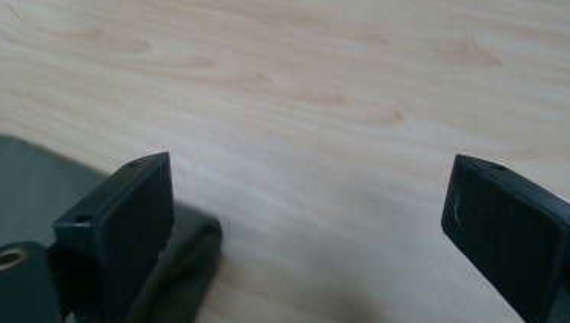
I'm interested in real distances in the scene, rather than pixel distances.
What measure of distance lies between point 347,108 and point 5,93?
0.686 feet

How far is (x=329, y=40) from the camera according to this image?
0.707ft

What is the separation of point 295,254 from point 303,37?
0.466 ft

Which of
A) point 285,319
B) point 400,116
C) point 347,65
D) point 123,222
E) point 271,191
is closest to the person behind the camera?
point 123,222

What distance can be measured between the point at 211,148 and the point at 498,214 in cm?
13.1

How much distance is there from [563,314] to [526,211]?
0.066ft

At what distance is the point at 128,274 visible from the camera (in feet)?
0.235

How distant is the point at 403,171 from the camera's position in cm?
16.4

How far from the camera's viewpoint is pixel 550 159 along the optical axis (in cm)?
16.6

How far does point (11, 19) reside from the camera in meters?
0.240

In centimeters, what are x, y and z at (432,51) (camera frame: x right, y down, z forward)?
(9.2, -6.8, 20.9)

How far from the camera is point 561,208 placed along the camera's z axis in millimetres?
68

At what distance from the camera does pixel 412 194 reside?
0.517ft

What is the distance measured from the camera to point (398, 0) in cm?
23.7

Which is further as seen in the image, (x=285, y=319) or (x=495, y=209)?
(x=285, y=319)

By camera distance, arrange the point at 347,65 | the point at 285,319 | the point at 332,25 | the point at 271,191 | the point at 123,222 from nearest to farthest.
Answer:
the point at 123,222 → the point at 285,319 → the point at 271,191 → the point at 347,65 → the point at 332,25

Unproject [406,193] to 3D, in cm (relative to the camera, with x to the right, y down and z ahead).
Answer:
(5.7, 1.5, 15.8)

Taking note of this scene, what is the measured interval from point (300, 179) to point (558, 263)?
0.355ft

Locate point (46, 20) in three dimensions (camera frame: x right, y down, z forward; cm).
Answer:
(-17.6, -10.4, 23.7)

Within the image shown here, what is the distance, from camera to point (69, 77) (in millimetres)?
205

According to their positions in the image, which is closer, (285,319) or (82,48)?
(285,319)

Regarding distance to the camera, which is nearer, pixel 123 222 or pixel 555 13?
pixel 123 222

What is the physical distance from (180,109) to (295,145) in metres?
0.070
